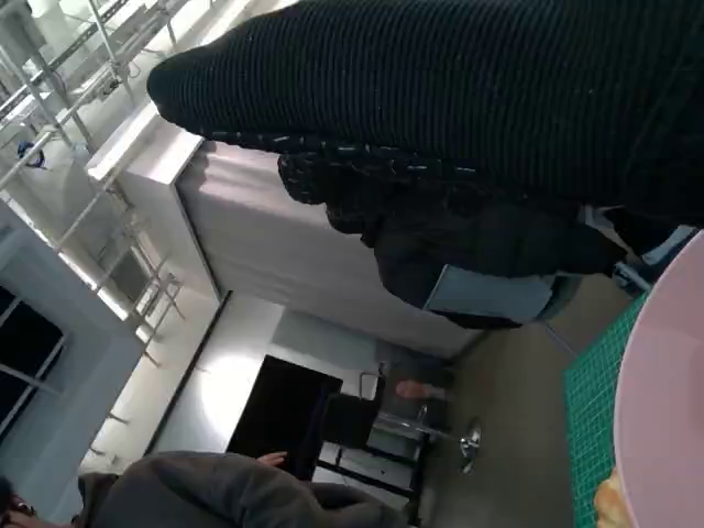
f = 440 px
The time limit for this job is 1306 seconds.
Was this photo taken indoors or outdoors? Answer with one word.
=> Indoors
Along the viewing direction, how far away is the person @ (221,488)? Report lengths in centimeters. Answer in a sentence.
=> In this image, the depth of the person @ (221,488) is roughly 72.1 centimetres.
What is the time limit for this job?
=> 1306 seconds
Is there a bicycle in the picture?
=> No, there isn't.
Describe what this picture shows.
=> A tilted view of a room shows a black ribbed gripper finger at the top, part of a pink bowl beside a green grid-patterned surface at the right, and a person in a dark grey top near a black screen at the bottom.
